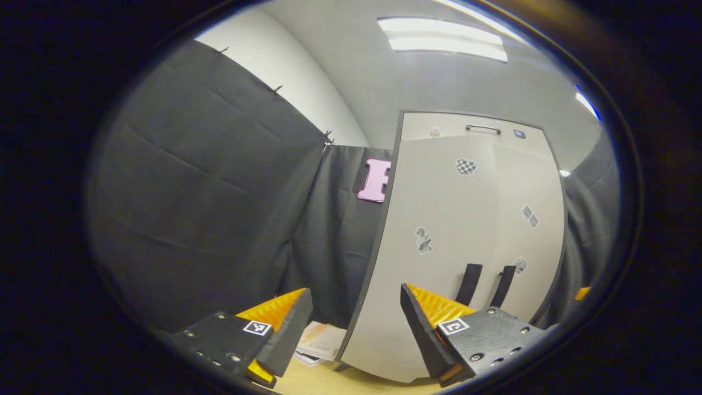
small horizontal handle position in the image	<483, 129>
